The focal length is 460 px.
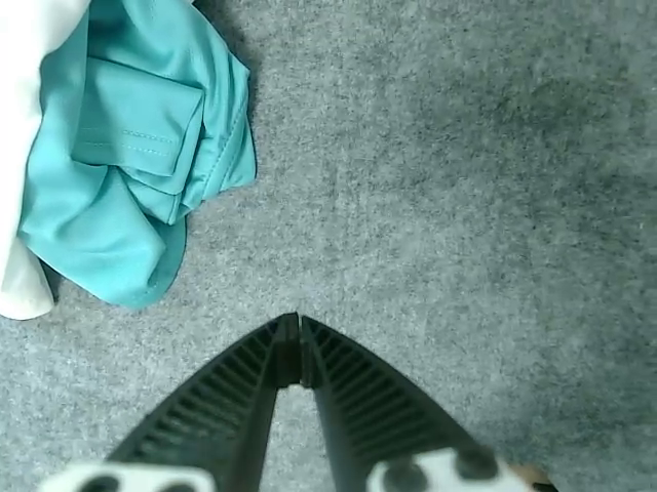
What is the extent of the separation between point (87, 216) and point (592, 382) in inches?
10.49

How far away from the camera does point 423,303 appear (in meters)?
0.244

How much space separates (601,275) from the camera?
23.4 cm

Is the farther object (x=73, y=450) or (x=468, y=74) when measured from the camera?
(x=73, y=450)

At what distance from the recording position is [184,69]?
20.8 cm

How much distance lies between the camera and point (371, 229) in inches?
9.53

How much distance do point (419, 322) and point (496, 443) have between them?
0.077m

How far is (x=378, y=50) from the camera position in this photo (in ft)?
0.747

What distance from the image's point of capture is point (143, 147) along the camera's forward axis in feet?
0.709

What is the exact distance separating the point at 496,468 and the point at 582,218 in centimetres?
19.1

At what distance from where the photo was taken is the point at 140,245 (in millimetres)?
226

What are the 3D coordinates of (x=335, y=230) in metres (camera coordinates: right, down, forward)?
(0.005, -0.009, 0.244)

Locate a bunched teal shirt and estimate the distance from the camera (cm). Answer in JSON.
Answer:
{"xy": [133, 154], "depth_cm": 21.7}

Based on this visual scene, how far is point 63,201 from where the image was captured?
211mm

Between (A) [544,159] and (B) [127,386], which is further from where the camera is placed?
(B) [127,386]

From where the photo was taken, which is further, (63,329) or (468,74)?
(63,329)

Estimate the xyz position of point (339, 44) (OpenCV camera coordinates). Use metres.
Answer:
(0.006, -0.100, 0.229)

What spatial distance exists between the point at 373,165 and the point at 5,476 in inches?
11.75
